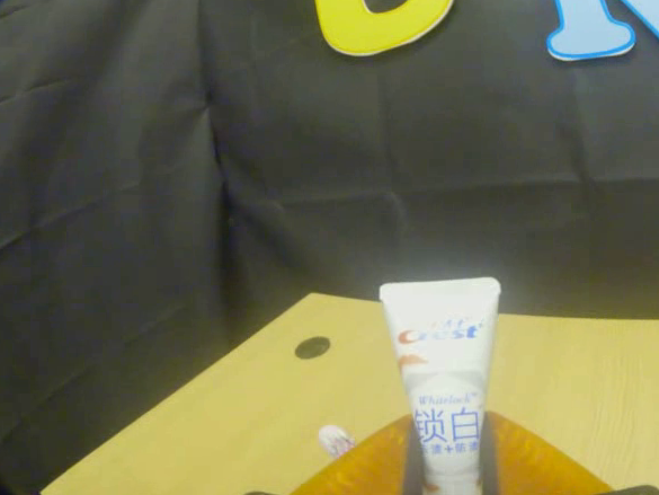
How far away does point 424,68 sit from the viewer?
49.3 cm

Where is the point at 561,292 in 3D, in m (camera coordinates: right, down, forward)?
(0.352, 0.082, 0.469)

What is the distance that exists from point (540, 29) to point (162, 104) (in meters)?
0.773

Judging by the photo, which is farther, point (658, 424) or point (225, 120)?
point (225, 120)

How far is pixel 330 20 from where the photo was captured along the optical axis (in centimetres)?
56.3

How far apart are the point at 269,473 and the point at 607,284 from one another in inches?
20.77

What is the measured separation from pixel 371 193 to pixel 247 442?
0.484m

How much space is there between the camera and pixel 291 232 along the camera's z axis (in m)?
0.788

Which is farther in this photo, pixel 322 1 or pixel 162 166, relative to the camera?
pixel 162 166

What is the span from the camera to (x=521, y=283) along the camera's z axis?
51.2 centimetres

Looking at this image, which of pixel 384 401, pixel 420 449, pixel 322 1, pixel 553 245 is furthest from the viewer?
pixel 322 1

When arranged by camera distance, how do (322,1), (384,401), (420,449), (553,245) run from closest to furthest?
1. (420,449)
2. (384,401)
3. (553,245)
4. (322,1)

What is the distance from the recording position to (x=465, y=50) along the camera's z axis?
0.438m

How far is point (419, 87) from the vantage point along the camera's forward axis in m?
0.510

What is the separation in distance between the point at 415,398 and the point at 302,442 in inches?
10.25

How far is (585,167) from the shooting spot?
384mm

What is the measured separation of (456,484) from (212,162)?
2.882 ft

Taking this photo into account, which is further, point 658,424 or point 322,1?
point 322,1

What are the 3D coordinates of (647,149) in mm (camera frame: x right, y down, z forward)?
(391, -151, 312)

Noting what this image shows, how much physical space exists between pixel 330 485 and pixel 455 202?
20.62 inches

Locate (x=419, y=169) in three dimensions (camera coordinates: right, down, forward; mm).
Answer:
(142, -144, 561)

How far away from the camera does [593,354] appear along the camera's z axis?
0.942 feet

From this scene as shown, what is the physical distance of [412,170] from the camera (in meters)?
0.568
